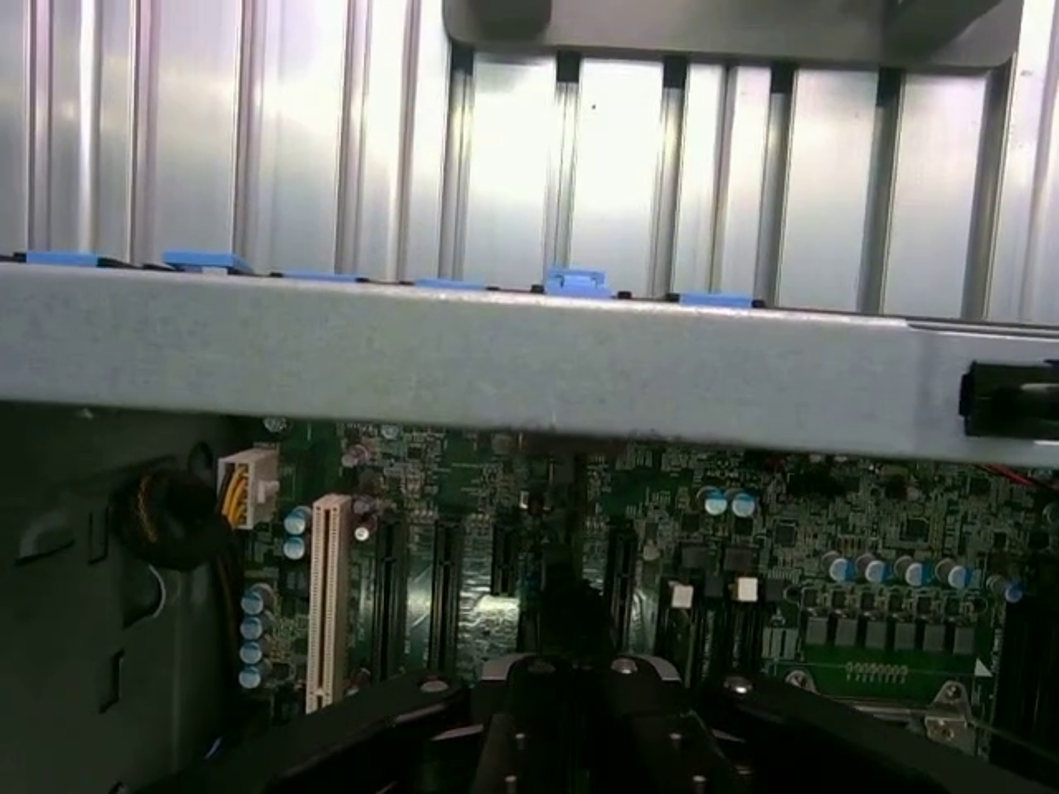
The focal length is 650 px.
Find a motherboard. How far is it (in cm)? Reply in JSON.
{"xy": [857, 579], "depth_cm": 23.0}
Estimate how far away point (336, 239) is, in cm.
24.4
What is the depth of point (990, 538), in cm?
22.9
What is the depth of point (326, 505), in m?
0.219
